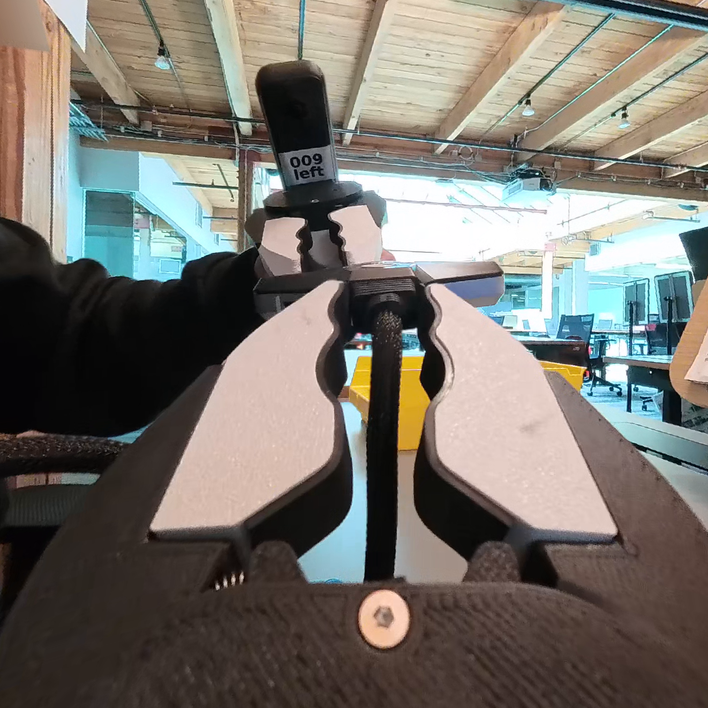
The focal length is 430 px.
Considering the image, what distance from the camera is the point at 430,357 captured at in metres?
0.103

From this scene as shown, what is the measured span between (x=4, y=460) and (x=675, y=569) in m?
0.115

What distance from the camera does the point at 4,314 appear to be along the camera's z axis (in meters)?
0.394

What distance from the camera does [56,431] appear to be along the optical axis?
0.440m

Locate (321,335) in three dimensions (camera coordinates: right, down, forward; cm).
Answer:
(-0.7, -0.5, 10.4)

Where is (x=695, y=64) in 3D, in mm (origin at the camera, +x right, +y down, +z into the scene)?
(3313, -2808, 3701)

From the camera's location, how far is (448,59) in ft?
12.578

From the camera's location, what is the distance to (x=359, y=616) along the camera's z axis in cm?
5.4

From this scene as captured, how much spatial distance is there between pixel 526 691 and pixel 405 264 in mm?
122

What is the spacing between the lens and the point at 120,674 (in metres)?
0.051

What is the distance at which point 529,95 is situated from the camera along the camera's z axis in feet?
14.285

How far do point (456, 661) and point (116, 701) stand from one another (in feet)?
0.115

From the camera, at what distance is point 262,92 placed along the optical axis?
0.886ft

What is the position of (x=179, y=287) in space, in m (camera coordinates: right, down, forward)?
(-0.161, -0.065, 0.412)

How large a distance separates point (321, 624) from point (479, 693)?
0.059ft

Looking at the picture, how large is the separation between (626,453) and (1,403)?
0.497 meters

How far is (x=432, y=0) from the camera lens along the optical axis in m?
3.147

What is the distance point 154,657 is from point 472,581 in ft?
0.124
